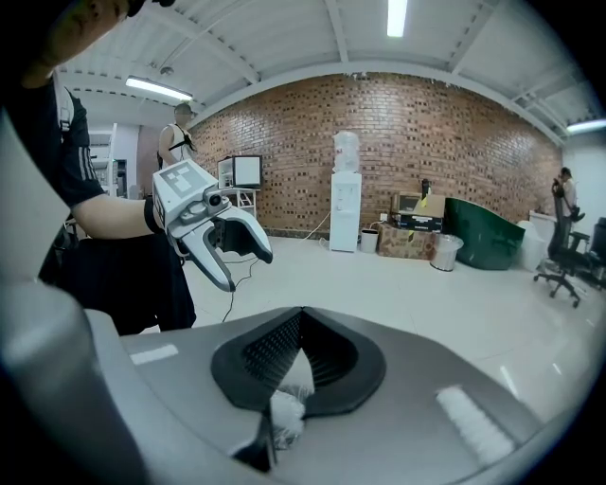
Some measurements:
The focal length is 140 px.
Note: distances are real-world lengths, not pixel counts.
(1) I'm wondering how far the spot at pixel (311, 229) is from the spot at pixel (239, 145). Roughly is fine.
Solution: My estimate is 1.9 meters.
(2) For this image, determine the depth of the spot at pixel (239, 145). Roughly is fine.
Solution: The camera is 2.0 meters from the spot at pixel (239, 145).
(3) So how far is the spot at pixel (294, 224) from the spot at pixel (401, 187)? Roughly is fine.
Solution: Approximately 1.5 meters.
(4) How far does the spot at pixel (401, 140) lie from the point of view of this shot? Roughly is fine.
Solution: It's roughly 1.3 meters from the lens.
(5) Is the spot at pixel (428, 204) farther from the camera than the spot at pixel (311, 229), or is it the other way around?
Solution: The spot at pixel (311, 229) is the farther one.
(6) Say which is nearer to the lens: the spot at pixel (295, 265) or the spot at pixel (294, 224).
Solution: Looks like the spot at pixel (295, 265).
(7) In this photo, does the spot at pixel (401, 187) lie less than 0.9 meters from the point the shot was taken from?
Solution: no
